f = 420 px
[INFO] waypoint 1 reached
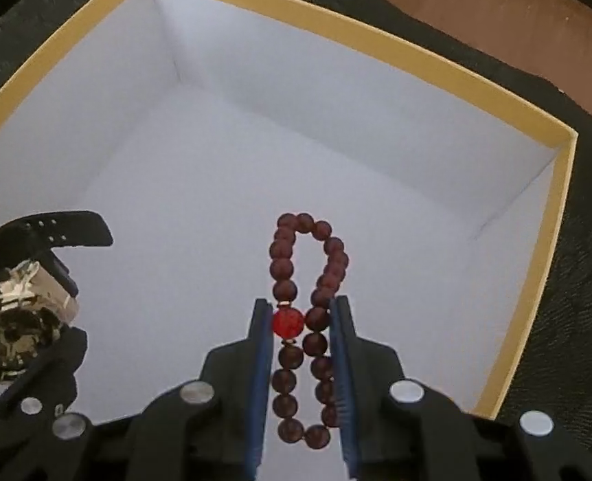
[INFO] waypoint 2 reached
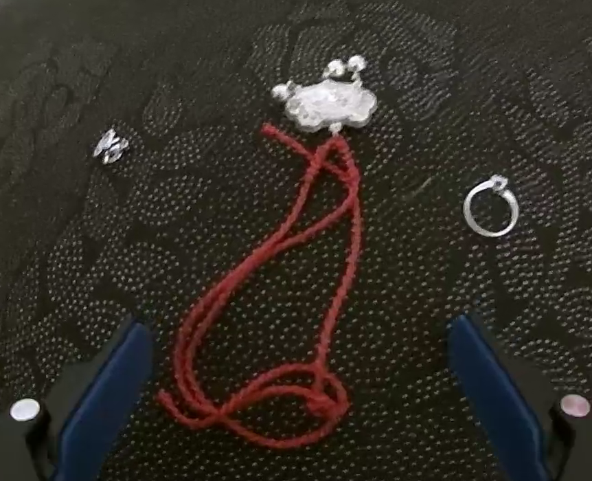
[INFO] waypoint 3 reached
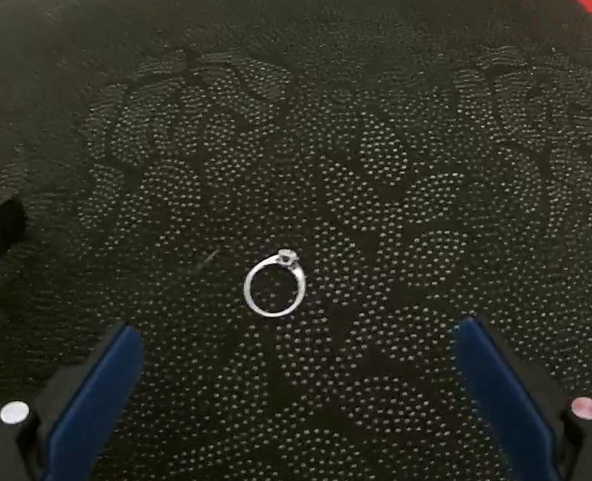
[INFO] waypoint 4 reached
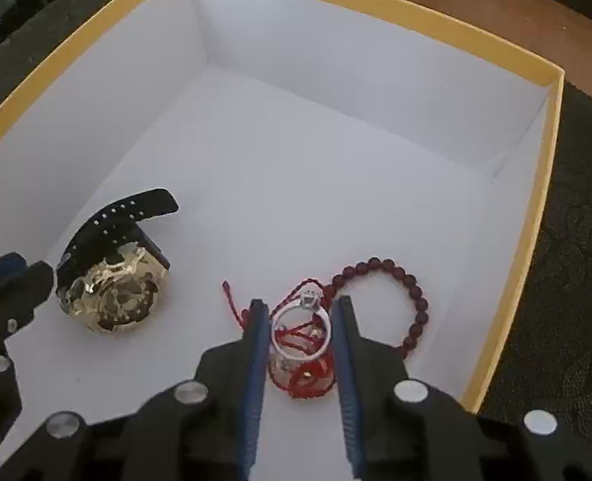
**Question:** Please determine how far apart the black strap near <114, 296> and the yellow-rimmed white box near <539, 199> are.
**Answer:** around 7.9 in

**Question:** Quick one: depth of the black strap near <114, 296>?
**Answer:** around 8.0 in

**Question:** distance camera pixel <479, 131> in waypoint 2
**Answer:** around 5.7 in

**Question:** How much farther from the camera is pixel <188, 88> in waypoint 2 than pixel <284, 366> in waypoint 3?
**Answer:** 1.6 in

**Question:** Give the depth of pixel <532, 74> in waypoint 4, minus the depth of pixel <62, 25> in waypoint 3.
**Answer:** -1.1 in

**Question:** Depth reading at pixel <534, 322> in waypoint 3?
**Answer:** around 4.9 in

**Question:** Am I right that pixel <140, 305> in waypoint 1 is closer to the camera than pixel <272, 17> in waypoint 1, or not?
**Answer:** no

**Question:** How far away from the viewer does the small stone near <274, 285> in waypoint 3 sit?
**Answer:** around 5.4 in

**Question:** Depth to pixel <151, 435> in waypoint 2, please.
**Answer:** around 4.7 in

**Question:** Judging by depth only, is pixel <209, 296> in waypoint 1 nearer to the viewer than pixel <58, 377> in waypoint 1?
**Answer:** no

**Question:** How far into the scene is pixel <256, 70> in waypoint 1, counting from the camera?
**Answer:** around 9.0 in

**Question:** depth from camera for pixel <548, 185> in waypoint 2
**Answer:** around 5.3 in

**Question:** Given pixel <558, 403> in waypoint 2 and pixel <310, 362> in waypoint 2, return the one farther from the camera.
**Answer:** pixel <310, 362> in waypoint 2

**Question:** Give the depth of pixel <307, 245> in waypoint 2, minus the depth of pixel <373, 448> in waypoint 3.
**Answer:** 0.9 in

